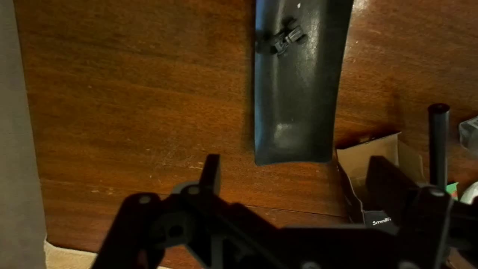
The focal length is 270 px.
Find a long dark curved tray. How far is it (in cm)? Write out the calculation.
Pixel: (296, 76)
Edge pixels: (254, 81), (338, 83)
Apparent size = √((338 - 254)² + (83 - 81)²) = 84 px
True size ≈ 10.0 cm
Depth = focal length × true size / apparent size = 270 × 10.0 / 84 = 32.1 cm
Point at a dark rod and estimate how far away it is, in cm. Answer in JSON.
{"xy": [438, 109], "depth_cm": 30.7}
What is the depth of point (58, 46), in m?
0.295
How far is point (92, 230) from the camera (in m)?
0.426
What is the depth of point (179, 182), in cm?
39.3
